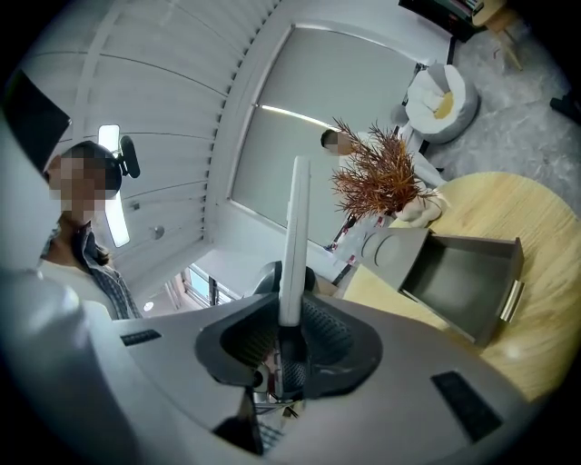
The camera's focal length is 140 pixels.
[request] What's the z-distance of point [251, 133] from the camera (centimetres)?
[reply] About 199.6 cm from the camera.
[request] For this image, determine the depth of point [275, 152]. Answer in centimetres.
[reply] Estimated at 201.4 cm.
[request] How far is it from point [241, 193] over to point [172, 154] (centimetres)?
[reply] 133.6 cm
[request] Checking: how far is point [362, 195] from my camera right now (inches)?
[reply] 10.2 in, roughly.
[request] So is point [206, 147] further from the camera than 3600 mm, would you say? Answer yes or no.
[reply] No
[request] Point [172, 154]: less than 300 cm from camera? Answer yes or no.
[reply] Yes
